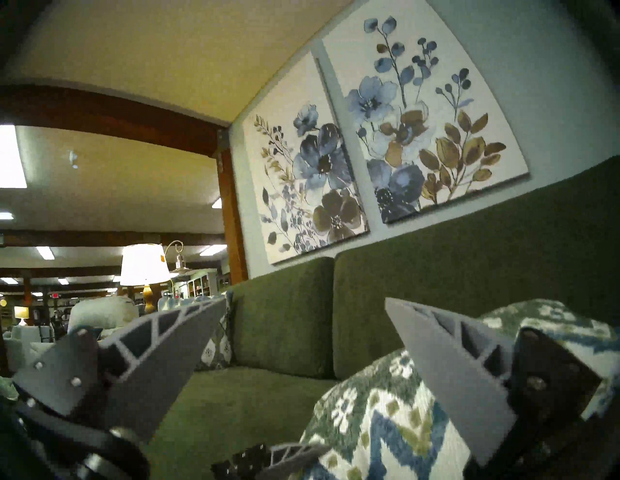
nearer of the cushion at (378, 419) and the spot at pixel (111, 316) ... cushion at (378, 419)
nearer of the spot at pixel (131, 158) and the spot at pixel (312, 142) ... spot at pixel (312, 142)
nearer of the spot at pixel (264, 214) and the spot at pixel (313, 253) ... spot at pixel (313, 253)
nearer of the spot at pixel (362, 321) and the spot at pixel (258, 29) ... spot at pixel (362, 321)
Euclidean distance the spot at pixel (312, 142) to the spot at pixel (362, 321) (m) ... 1.08
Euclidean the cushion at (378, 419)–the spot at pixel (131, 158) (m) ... 2.97
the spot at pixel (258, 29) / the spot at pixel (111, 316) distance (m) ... 2.64
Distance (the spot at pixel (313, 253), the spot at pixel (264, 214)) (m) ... 0.53
